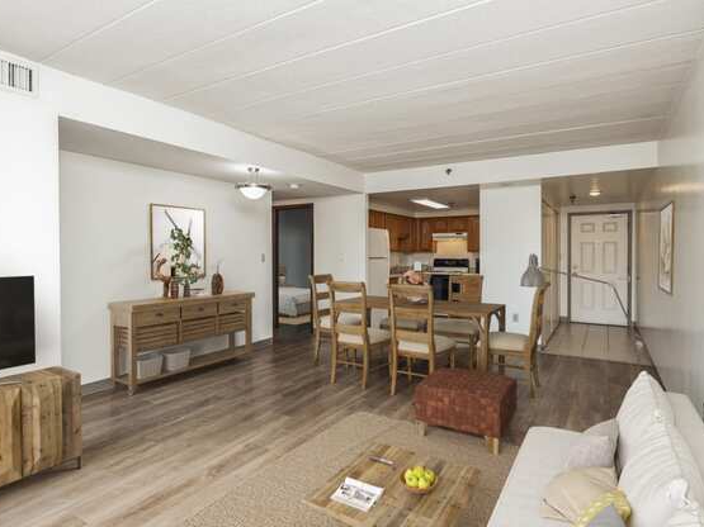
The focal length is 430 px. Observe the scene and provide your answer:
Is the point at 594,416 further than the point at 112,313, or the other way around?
the point at 112,313

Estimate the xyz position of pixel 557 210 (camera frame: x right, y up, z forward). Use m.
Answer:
(3.72, 0.95, 7.82)

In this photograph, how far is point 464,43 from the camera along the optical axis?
8.21 feet

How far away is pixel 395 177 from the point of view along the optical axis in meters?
6.18

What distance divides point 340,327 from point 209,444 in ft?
5.51

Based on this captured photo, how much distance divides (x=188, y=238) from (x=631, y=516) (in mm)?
4408

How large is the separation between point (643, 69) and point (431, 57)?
142 centimetres

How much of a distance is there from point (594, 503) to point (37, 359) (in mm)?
3126

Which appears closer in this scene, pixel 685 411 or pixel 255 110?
pixel 685 411

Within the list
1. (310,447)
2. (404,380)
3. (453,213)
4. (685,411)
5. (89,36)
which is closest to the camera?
(685,411)

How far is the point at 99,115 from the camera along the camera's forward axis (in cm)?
313

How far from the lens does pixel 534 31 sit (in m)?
2.36

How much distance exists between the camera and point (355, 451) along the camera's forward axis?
286 cm

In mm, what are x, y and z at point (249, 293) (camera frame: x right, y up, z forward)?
(-1229, -355, 5181)

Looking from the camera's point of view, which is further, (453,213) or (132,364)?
(453,213)

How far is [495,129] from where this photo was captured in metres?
4.13

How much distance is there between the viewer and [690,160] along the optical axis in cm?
285

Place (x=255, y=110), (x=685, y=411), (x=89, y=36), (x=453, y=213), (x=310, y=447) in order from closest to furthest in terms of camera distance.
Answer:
1. (x=685, y=411)
2. (x=89, y=36)
3. (x=310, y=447)
4. (x=255, y=110)
5. (x=453, y=213)

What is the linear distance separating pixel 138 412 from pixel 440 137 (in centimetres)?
376

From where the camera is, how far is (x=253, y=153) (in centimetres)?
441

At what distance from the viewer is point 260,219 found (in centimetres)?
593

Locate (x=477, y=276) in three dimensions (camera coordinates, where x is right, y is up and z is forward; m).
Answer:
(1.97, -0.21, 6.79)

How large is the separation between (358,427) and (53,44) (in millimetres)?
3182
